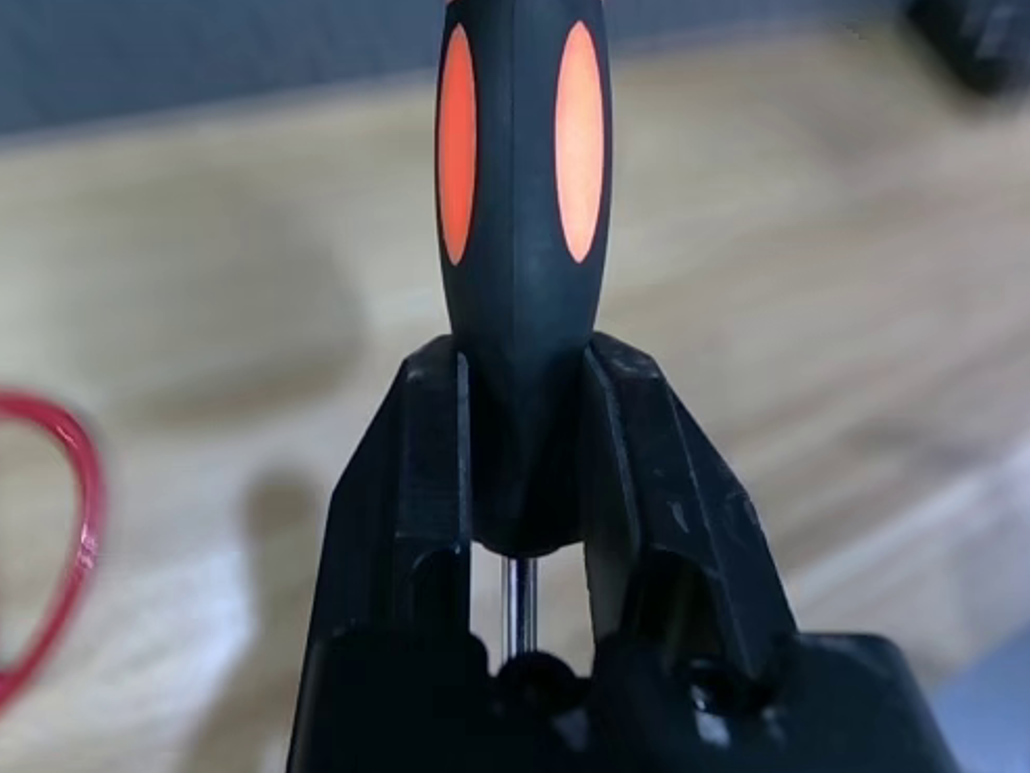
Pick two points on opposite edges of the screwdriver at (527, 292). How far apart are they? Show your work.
Real size ≈ 2.1 cm
Opposite edges: (448, 292), (598, 292)
Apparent size = 598 - 448 = 150 px
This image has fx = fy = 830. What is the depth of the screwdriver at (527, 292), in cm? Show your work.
Distance from the camera = focal length × real size / apparent size = 830 × 2.1 / 150 = 11.6 cm
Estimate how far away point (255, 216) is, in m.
0.298
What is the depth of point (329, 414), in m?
0.269
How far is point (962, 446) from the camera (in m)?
0.332
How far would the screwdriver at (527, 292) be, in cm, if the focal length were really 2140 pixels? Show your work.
Distance from the camera = focal length × real size / apparent size = 2140 × 2.1 / 150 = 30.0 cm
